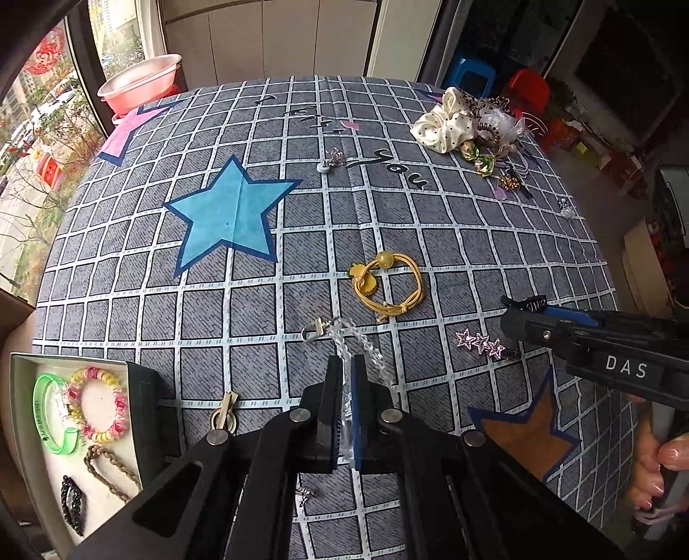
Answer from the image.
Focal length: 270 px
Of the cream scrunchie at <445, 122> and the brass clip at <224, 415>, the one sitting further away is the cream scrunchie.
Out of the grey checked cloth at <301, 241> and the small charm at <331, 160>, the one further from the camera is the small charm.
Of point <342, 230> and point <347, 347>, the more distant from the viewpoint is point <342, 230>.
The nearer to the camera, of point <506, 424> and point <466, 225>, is point <506, 424>.
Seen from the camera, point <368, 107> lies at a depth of 29.0 cm.
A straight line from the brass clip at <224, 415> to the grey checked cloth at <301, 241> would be 13.9 cm long.
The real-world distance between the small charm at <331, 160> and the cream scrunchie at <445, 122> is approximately 14.3 cm.
